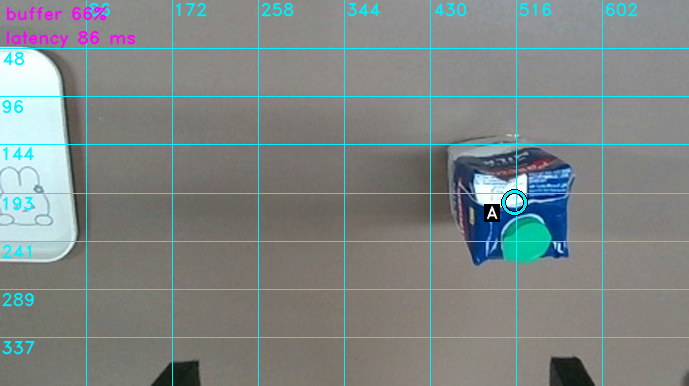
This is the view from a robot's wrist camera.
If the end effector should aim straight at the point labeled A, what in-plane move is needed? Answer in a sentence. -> To face the point labeled A head-on, the hand should translate 7.8 centimetres right and 0.2 centimetres up.
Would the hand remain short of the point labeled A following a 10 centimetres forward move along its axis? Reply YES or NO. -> YES.
